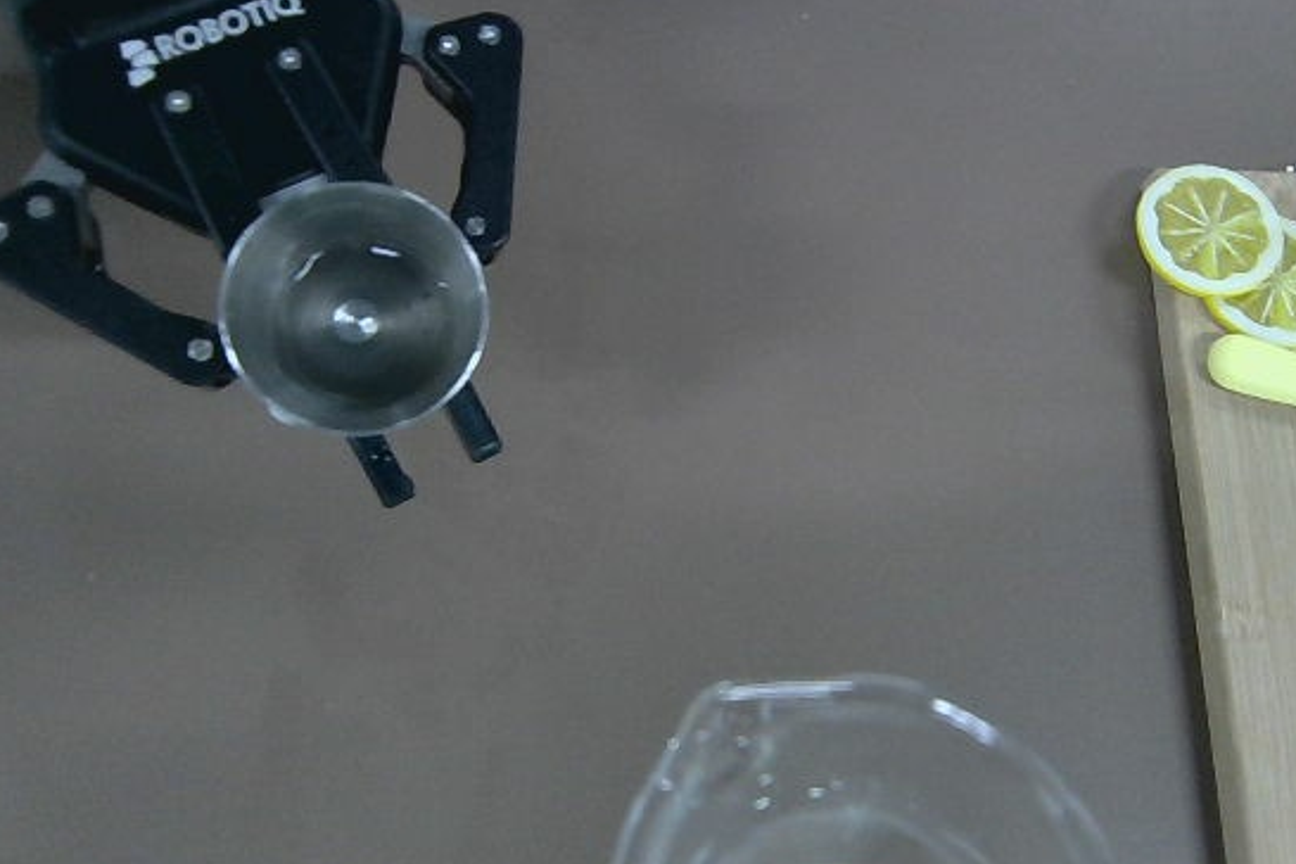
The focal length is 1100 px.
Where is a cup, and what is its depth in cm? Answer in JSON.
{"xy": [846, 798], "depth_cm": 38.1}
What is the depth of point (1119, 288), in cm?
45.5
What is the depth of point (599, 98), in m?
0.461
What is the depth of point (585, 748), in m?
0.382
